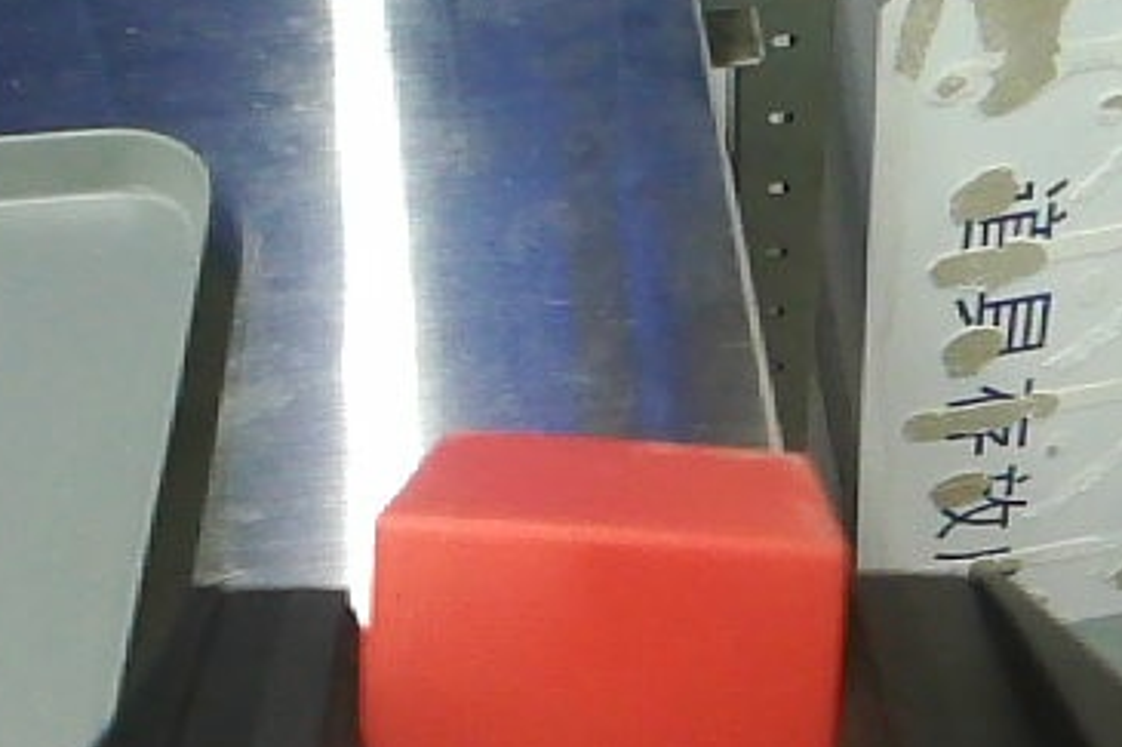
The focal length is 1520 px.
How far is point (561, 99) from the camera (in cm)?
43.3
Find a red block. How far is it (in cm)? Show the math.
Pixel: (600, 696)
Opposite edges: (359, 700), (835, 736)
Size in pixels = sqrt((835 - 359)**2 + (736 - 700)**2) = 477 px
Actual size ~ 3.1 cm
Distance from the camera = focal length * actual size / size in pixels = 1520 * 3.1 / 477 = 9.9 cm
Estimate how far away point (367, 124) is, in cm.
43.2
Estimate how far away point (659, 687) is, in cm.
10.1
